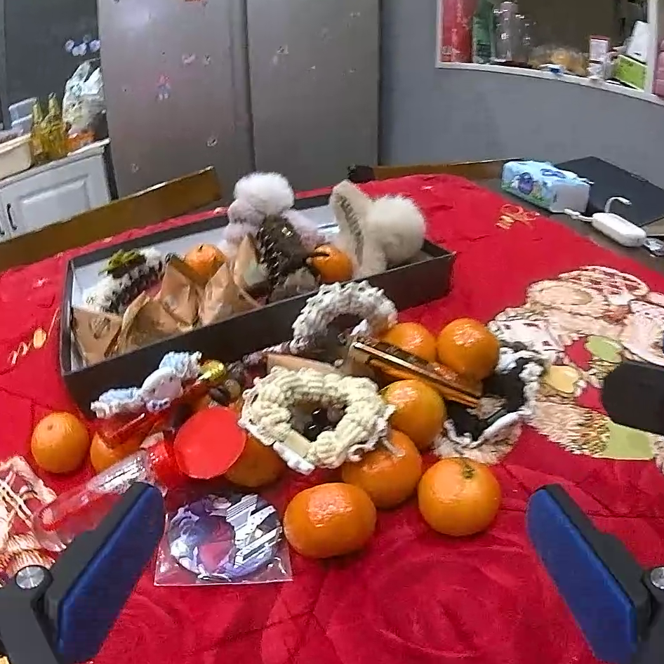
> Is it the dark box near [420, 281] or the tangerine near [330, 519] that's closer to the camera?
tangerine
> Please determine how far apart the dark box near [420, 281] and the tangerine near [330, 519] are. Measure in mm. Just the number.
228
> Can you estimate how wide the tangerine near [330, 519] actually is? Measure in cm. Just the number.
4.0
